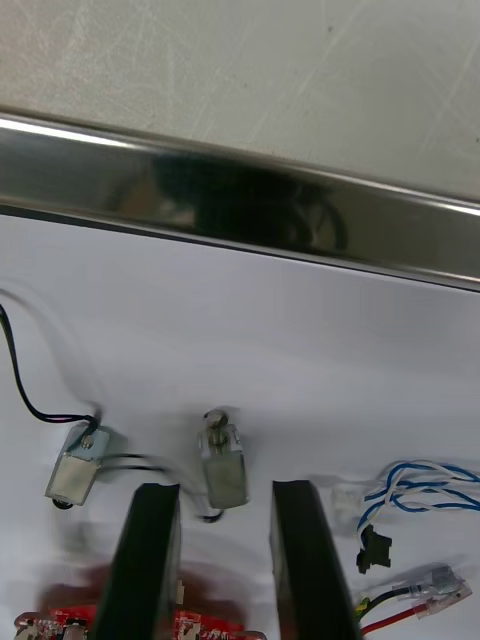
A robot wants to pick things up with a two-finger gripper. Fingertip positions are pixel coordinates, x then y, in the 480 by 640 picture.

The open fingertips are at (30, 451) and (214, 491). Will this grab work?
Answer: No

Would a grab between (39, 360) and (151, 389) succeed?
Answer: No

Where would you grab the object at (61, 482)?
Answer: [[19, 439], [137, 476]]

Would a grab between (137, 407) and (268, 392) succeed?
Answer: No

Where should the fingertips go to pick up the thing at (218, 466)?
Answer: [[165, 467], [284, 452]]

